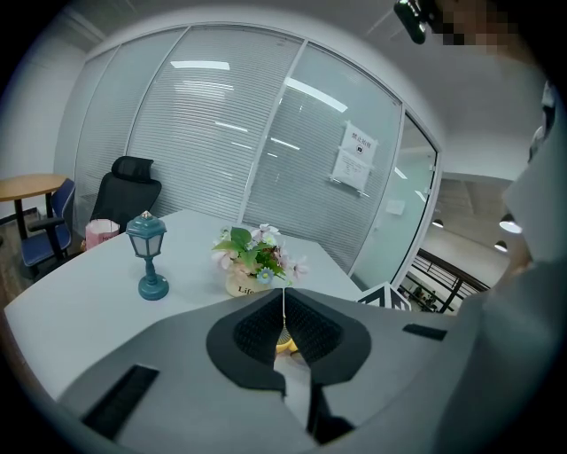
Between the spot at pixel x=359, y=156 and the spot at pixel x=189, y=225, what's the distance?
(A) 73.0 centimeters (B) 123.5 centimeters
(B)

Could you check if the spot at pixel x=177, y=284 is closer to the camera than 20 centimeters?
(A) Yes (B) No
(B)

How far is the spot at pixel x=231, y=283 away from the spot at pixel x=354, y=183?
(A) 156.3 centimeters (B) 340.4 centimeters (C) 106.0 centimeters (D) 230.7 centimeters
(C)

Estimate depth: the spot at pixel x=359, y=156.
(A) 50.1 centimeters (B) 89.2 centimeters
(B)

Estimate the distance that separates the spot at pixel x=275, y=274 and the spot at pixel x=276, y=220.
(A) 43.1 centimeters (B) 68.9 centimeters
(B)

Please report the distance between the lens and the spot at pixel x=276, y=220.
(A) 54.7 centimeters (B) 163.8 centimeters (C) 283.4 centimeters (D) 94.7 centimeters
(D)

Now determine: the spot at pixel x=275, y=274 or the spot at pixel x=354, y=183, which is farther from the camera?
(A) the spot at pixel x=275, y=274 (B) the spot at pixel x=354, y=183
(B)

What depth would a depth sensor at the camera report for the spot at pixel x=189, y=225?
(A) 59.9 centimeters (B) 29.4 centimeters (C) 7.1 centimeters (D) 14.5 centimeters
(A)

